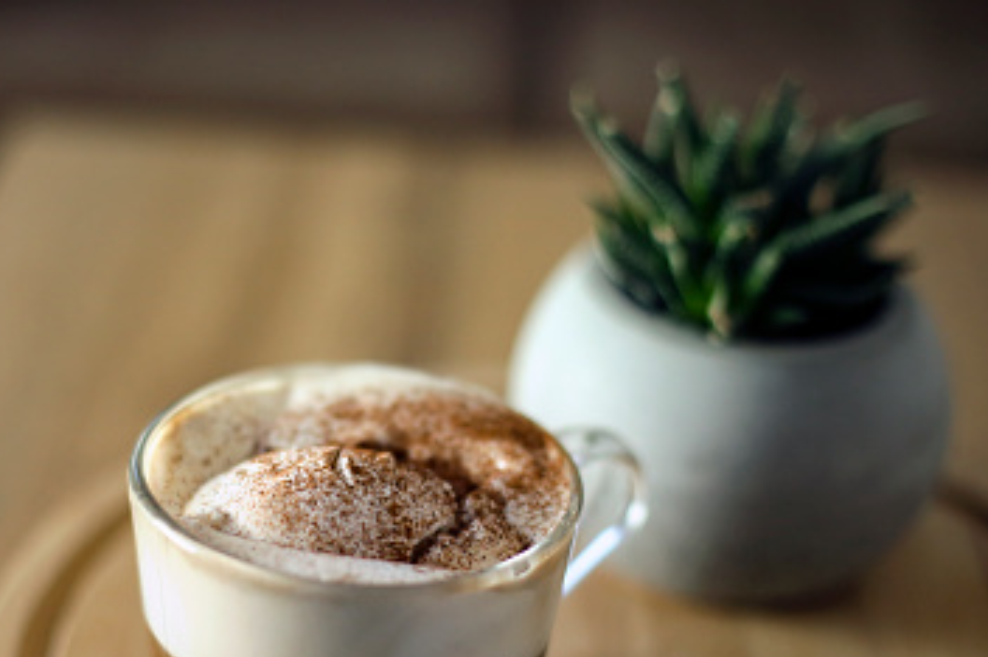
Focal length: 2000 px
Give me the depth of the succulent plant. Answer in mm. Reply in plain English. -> The depth of the succulent plant is 468 millimetres.
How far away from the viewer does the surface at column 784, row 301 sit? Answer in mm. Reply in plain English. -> The distance from the camera to the surface at column 784, row 301 is 474 millimetres.
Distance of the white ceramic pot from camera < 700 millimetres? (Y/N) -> Y
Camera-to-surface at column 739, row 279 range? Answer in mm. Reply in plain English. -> The depth of the surface at column 739, row 279 is 470 millimetres.
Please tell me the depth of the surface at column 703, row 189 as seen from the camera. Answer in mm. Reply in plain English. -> The range from the camera to the surface at column 703, row 189 is 483 millimetres.
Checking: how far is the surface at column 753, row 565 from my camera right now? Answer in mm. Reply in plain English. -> The distance between the camera and the surface at column 753, row 565 comes out to 483 millimetres.
